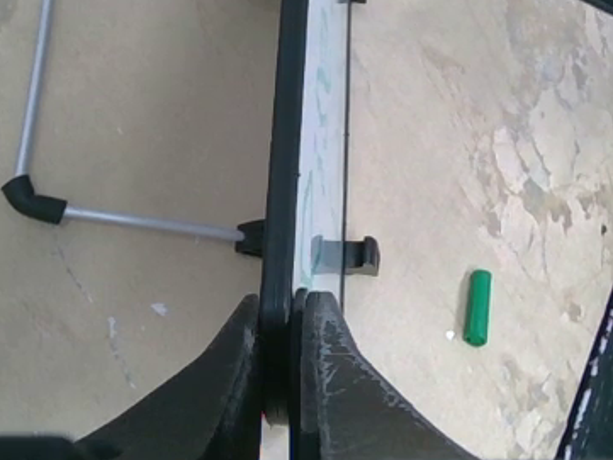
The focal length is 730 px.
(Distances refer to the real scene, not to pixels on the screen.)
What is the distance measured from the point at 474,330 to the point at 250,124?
0.538 ft

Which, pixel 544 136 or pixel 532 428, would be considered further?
pixel 544 136

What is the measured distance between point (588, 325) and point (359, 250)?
19.0 cm

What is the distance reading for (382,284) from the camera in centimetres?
38.3

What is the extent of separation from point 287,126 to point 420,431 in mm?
73

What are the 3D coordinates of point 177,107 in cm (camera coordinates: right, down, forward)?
(-6.1, -5.8, 34.4)

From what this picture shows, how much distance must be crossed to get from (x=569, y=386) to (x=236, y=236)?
231mm

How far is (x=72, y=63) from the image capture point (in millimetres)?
322

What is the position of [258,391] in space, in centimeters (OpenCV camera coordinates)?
(-0.8, 2.7, 12.4)

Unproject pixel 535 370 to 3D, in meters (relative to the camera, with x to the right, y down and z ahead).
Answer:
(0.134, 0.082, 0.425)

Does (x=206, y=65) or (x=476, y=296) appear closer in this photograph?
(x=206, y=65)

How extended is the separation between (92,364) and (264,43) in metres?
0.18

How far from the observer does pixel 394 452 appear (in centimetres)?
7.9

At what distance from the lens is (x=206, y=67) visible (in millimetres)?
358

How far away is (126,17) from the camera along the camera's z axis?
34.2cm

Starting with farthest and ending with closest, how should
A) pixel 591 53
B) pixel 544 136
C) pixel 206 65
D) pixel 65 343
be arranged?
pixel 591 53 → pixel 544 136 → pixel 206 65 → pixel 65 343

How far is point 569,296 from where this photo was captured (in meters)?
0.46

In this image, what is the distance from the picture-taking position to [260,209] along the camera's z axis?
0.35 meters

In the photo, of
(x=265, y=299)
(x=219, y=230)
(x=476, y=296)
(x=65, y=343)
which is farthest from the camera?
(x=476, y=296)

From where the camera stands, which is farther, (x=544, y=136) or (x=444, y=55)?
(x=544, y=136)

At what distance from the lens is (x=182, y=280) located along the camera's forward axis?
1.061ft

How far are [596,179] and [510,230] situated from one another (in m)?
0.11

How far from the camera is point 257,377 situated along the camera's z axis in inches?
4.79
